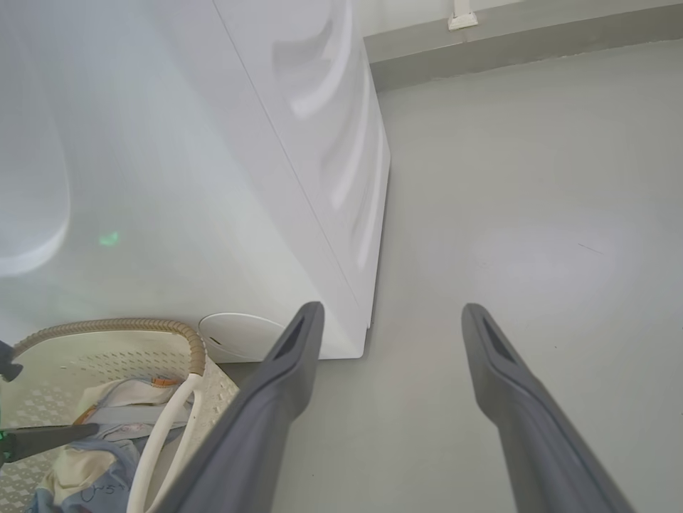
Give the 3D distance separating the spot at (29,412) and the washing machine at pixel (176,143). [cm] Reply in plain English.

I'd say 41.4cm.

